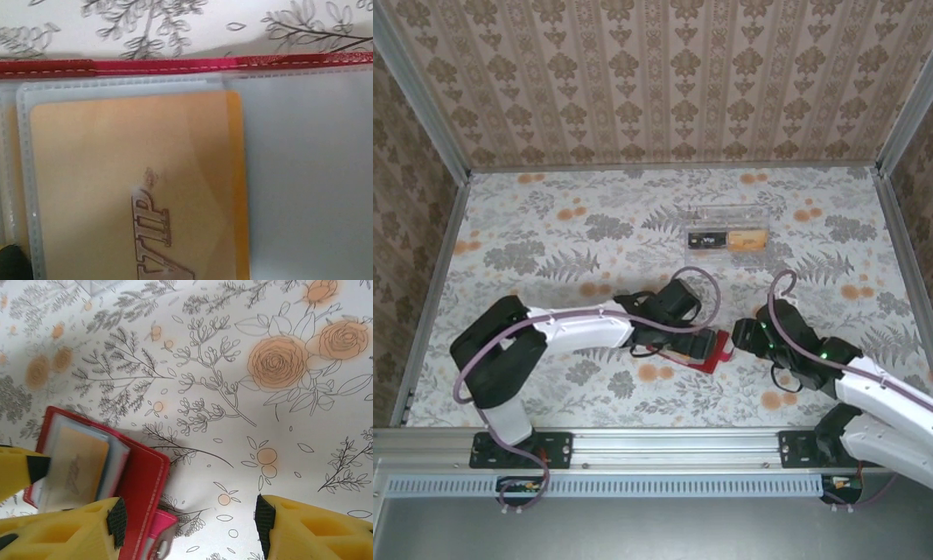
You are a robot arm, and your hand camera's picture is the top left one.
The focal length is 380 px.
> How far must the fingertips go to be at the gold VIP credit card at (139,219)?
19 mm
